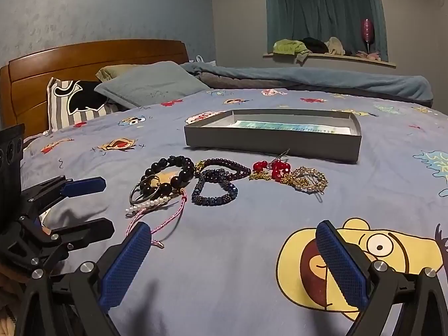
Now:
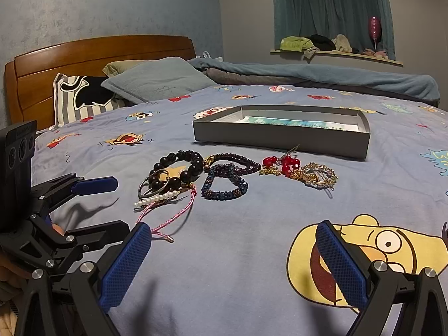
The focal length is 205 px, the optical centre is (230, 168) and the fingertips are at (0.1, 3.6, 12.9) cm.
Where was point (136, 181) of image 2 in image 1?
[128, 187]
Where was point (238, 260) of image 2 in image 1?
[227, 267]
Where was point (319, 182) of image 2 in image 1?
[309, 187]
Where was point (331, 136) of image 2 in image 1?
[323, 140]
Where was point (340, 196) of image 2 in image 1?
[330, 201]
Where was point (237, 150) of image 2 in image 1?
[228, 155]
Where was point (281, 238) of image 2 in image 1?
[270, 244]
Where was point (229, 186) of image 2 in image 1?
[219, 192]
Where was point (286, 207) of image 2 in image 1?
[275, 212]
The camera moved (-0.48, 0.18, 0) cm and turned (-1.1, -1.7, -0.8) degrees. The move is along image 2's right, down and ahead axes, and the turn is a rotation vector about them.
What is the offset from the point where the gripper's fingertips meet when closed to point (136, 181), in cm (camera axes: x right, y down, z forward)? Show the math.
Same point in image 1: (128, 187)
Lens distortion: too large to triangulate
Depth by eye ≈ 25.9 cm
Right of the camera ≈ -12.9 cm
Down from the camera ≈ 1.9 cm
From the fingertips = (right, down, depth) − fingertips = (-12.9, 1.9, 25.9) − (0.1, 3.6, 12.9) = (-13.0, -1.7, 13.0) cm
Would the fingertips close on that exact spot? no
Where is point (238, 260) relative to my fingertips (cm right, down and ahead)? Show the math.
Same point in image 1: (227, 267)
Lens distortion: small
With the camera's turn undone = (227, 267) rotated by (1.1, 1.7, 0.8) degrees = (232, 262)
Parallax in x = 232 − 238 = -6 px, too small to triangulate
Depth by eye ≈ 13.6 cm
Right of the camera ≈ 0.6 cm
Down from the camera ≈ 6.7 cm
From the fingertips = (right, down, depth) − fingertips = (0.6, 6.7, 13.6) − (0.1, 3.6, 12.9) = (0.5, 3.1, 0.7) cm
Would the fingertips close on that exact spot? no
